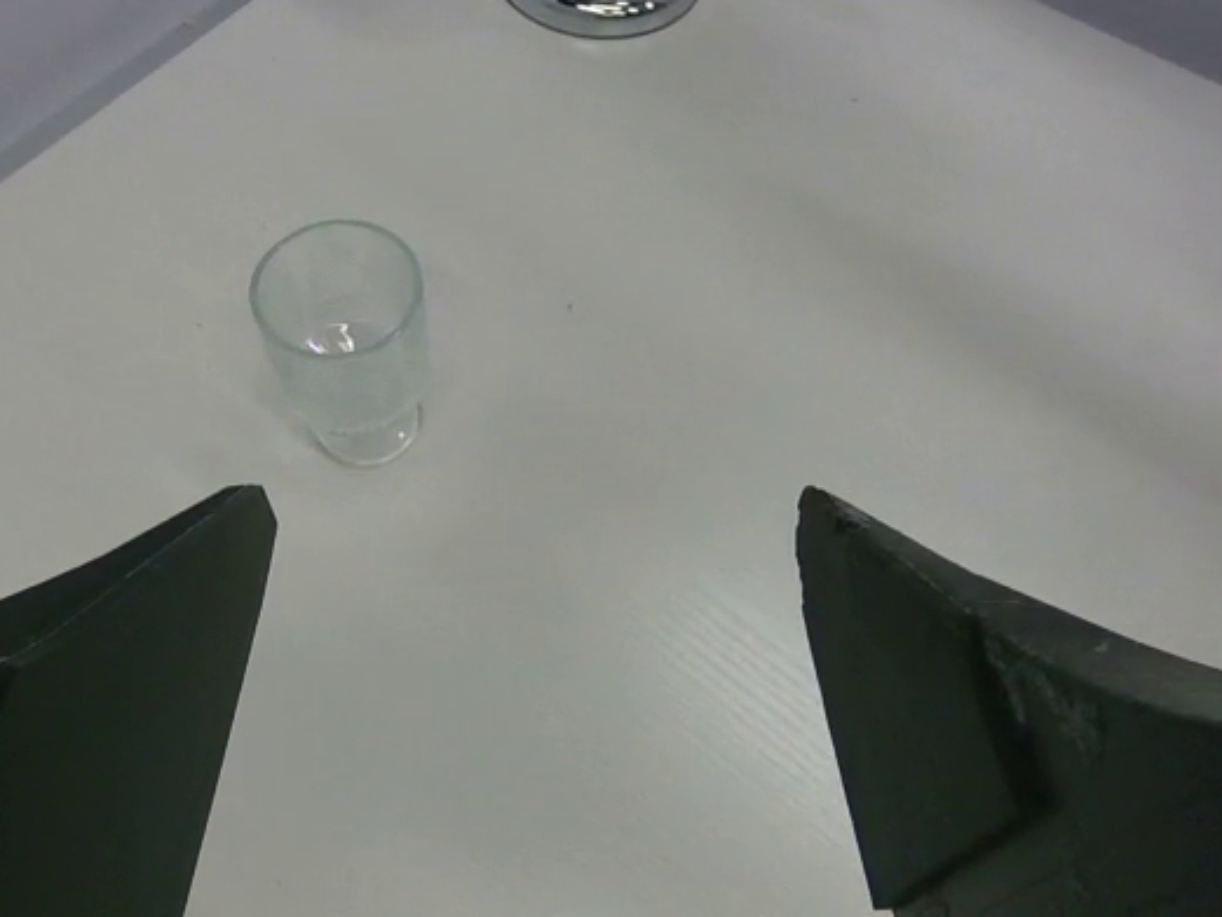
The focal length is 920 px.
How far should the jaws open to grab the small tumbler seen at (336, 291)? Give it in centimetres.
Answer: 6.2 centimetres
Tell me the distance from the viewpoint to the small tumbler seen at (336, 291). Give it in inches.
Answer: 15.7 inches
